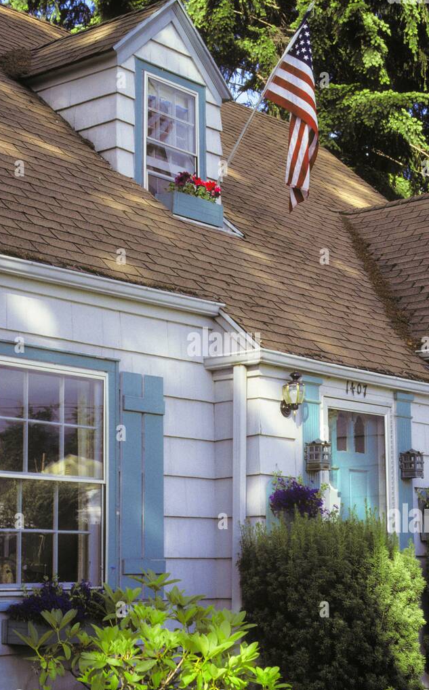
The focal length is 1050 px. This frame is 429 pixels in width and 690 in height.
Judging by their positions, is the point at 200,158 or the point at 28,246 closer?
the point at 28,246

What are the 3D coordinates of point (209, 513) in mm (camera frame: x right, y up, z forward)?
(-41, -1273, 7868)

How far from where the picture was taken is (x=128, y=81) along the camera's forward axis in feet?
31.1

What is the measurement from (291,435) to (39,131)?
3.45m

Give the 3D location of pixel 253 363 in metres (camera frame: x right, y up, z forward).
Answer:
(0.29, -0.14, 7.89)

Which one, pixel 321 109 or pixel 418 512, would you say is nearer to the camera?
pixel 418 512

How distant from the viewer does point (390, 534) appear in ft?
25.7

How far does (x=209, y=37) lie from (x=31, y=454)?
13967 mm

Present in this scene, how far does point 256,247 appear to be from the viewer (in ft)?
33.2

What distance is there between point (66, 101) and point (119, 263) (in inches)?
108

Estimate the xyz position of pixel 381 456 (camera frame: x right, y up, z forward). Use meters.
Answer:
(1.48, -0.99, 9.27)

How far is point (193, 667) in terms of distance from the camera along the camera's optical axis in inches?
219

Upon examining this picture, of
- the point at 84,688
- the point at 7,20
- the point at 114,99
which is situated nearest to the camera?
the point at 84,688

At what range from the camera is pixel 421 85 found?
2063 cm

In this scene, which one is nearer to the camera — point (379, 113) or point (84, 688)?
point (84, 688)

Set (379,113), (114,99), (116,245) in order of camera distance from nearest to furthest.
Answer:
(116,245) < (114,99) < (379,113)

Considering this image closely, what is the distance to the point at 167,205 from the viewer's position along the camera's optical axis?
939 centimetres

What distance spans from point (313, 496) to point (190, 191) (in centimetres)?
323

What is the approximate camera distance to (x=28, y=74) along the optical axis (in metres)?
9.89

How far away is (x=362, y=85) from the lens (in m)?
19.2

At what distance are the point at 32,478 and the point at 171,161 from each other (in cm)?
414

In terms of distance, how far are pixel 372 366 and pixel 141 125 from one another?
3.00 m

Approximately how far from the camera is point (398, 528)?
9222 mm
